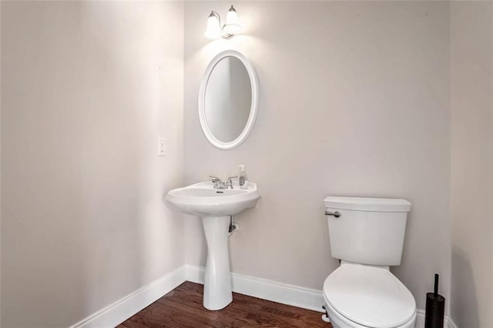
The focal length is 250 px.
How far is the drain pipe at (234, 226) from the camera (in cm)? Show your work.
Opposite edges: (232, 215), (230, 235)
Actual span: about 14.9 cm
Span in the image = sqrt((232 - 230)^2 + (235 - 215)^2) = 20 px
Distance from the camera = focal length * actual span / span in the image = 250 * 14.9 / 20 = 186.2 cm
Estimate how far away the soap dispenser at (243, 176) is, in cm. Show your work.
Opposite edges: (242, 164), (243, 188)
Actual span: about 17.3 cm
Span in the image = sqrt((243 - 242)^2 + (188 - 164)^2) = 24 px
Distance from the camera = focal length * actual span / span in the image = 250 * 17.3 / 24 = 180.2 cm
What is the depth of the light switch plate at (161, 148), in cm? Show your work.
Opposite edges: (161, 137), (161, 156)
Actual span: about 13.1 cm
Span in the image = 156 - 137 = 19 px
Distance from the camera = focal length * actual span / span in the image = 250 * 13.1 / 19 = 172.4 cm
